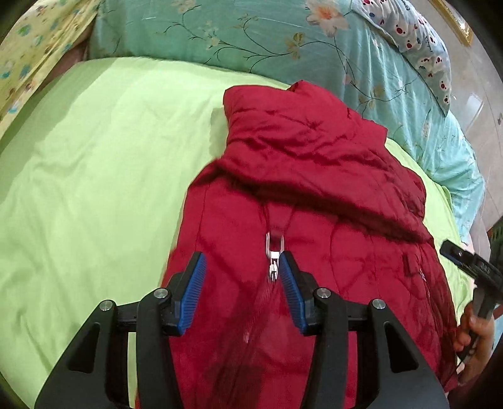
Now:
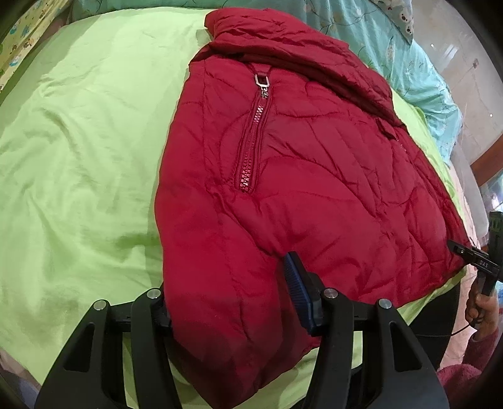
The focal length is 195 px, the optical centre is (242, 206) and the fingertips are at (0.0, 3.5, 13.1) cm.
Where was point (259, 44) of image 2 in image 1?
[282, 178]
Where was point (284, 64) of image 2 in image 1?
[311, 202]
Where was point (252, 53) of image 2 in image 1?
[270, 188]
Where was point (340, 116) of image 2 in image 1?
[363, 277]
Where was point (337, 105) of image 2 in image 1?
[363, 261]
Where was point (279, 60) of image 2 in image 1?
[305, 198]
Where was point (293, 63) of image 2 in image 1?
[323, 201]
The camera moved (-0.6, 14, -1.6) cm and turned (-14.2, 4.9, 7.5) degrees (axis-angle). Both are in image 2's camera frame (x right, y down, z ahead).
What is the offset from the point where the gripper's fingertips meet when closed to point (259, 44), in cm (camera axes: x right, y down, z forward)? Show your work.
In image 1: (282, 178)
Lens distortion: too large to triangulate
Estimated depth ≈ 19.7 cm
Right of the camera ≈ 2.3 cm
Down from the camera ≈ -22.1 cm
Offset = (right, down, depth) − fingertips = (2.3, -22.1, 19.7) − (0.0, 3.5, 13.1) = (2.3, -25.6, 6.6) cm
If I closed now, would that point be between the fingertips? no
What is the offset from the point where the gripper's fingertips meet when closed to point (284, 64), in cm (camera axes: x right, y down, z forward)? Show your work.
In image 1: (311, 202)
Lens distortion: too large to triangulate
Estimated depth ≈ 21.8 cm
Right of the camera ≈ 5.9 cm
Down from the camera ≈ -20.1 cm
Offset = (right, down, depth) − fingertips = (5.9, -20.1, 21.8) − (0.0, 3.5, 13.1) = (5.9, -23.6, 8.7) cm
If I closed now, would that point be between the fingertips? no
